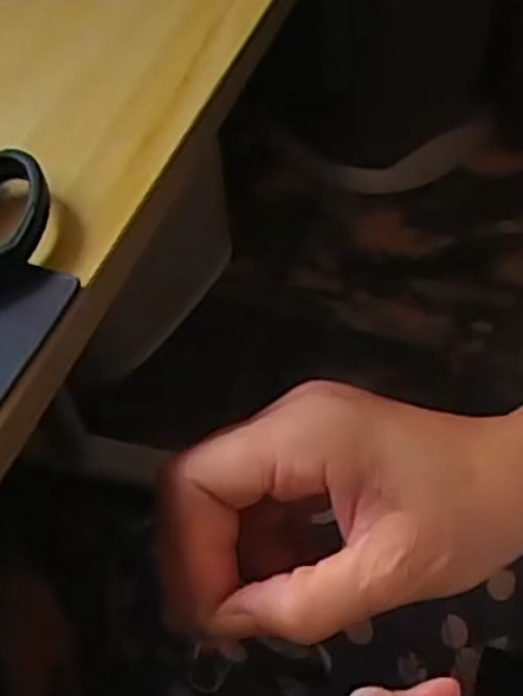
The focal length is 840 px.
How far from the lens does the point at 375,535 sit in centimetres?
24.4

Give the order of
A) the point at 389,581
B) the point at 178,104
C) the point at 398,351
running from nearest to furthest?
1. the point at 389,581
2. the point at 178,104
3. the point at 398,351

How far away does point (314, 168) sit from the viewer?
1.537 m

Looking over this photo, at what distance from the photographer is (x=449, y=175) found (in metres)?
1.491

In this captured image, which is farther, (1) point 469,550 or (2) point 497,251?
(2) point 497,251

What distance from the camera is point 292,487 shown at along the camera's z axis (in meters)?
0.247

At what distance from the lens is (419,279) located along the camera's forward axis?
4.431 feet

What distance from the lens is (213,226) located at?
1469 mm

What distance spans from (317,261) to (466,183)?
1.082 feet

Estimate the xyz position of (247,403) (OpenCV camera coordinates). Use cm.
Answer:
(-1.9, 8.2, 122.8)

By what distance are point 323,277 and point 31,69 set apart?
1.087 meters

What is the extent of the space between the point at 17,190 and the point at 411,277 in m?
1.139

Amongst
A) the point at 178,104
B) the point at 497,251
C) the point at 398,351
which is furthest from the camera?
the point at 497,251

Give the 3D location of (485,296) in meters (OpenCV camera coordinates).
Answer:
(0.358, -0.083, 1.320)

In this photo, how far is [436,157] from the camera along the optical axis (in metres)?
1.501

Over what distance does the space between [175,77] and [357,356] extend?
980 millimetres

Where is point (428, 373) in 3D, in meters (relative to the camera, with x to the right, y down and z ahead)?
(0.249, 0.039, 1.228)

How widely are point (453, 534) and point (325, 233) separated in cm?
120.2

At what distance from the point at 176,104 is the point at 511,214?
1.242 m

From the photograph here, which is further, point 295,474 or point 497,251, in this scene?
point 497,251

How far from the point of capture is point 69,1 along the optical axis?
320 millimetres

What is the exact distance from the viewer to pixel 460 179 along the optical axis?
1496 mm

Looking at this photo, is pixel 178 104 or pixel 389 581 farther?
pixel 178 104
